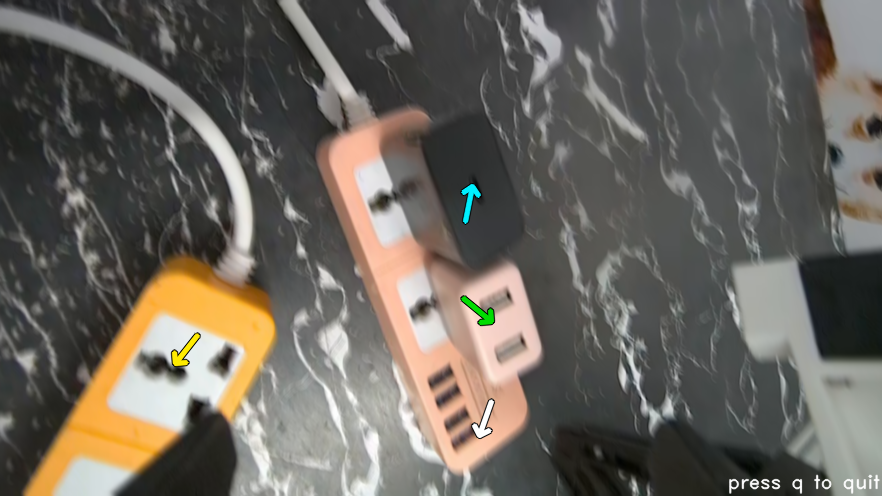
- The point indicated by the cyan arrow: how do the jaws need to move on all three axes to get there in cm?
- right by 0.8 cm, up by 1.5 cm and forward by 8.0 cm
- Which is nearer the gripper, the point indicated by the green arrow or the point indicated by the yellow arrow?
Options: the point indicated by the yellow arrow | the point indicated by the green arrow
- the point indicated by the green arrow
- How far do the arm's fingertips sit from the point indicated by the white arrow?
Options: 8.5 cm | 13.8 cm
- 13.8 cm
